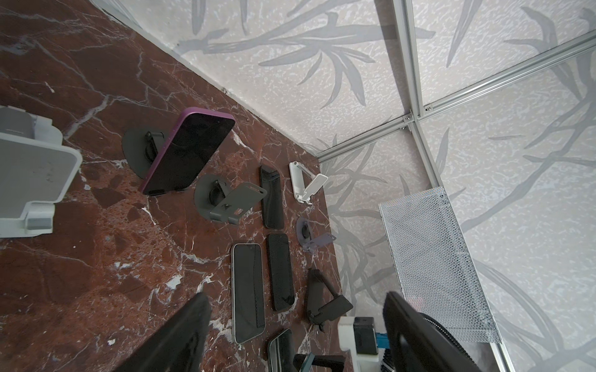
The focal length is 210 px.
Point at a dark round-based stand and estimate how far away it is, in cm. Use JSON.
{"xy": [139, 151], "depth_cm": 29.5}
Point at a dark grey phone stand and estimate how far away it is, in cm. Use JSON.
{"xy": [222, 204], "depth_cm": 33.2}
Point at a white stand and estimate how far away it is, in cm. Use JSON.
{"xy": [303, 192], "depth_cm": 64.9}
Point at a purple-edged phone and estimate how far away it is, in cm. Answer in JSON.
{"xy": [201, 129], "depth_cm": 24.4}
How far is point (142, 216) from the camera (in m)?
0.277
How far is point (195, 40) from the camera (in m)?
0.409
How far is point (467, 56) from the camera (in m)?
0.545
